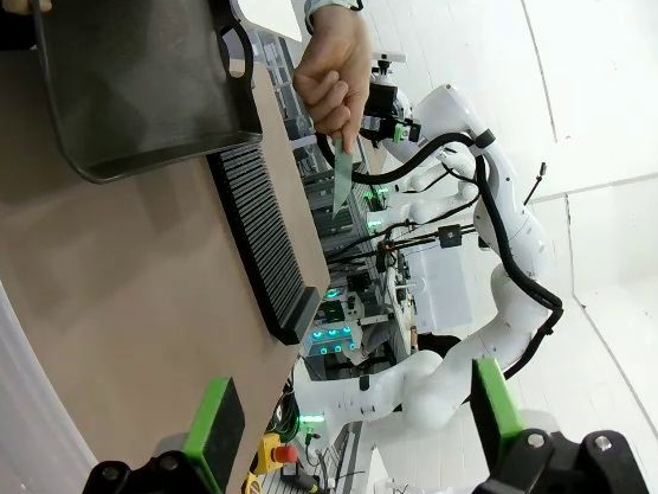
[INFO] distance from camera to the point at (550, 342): 397.0 cm.
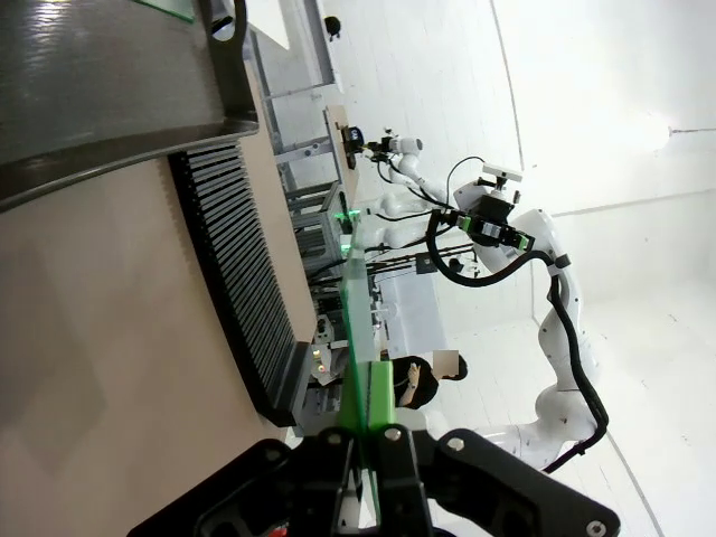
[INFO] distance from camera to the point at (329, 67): 291.1 cm.
